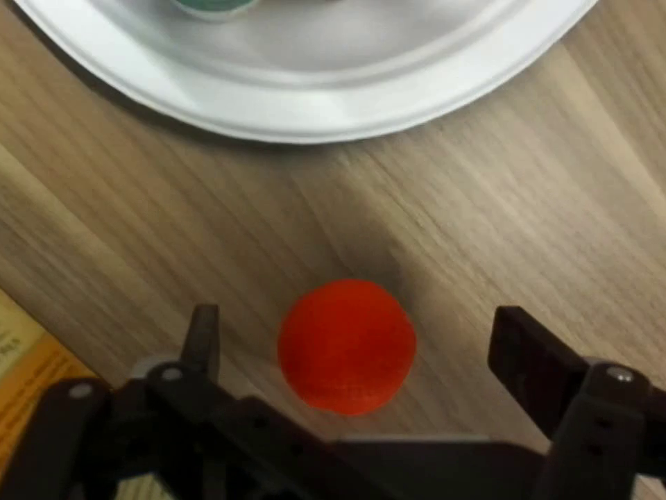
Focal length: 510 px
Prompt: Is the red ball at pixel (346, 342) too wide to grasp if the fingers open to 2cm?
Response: yes

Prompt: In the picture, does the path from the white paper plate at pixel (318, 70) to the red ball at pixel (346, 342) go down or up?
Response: down

